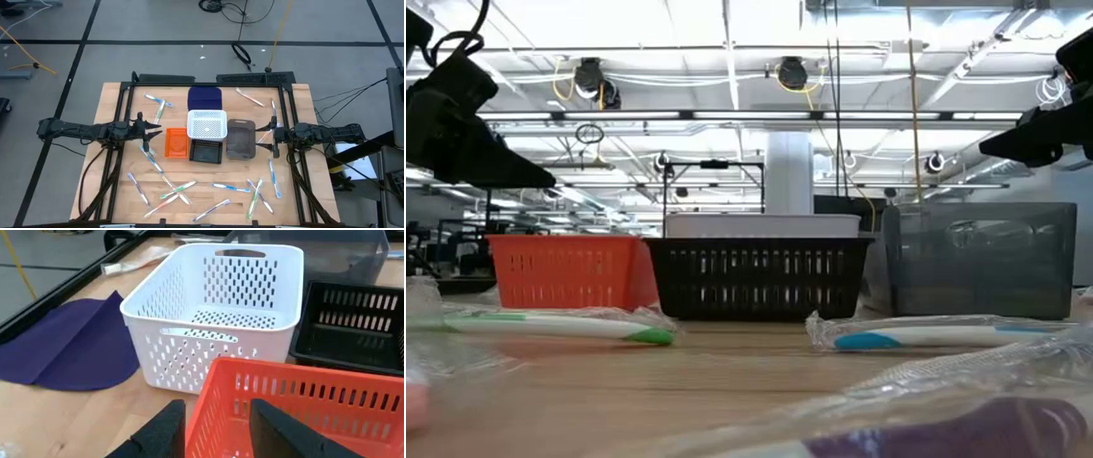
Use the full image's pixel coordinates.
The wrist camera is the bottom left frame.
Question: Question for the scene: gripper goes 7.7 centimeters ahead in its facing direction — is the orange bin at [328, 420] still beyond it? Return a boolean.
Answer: true

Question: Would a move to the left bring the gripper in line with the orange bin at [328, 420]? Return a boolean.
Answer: false

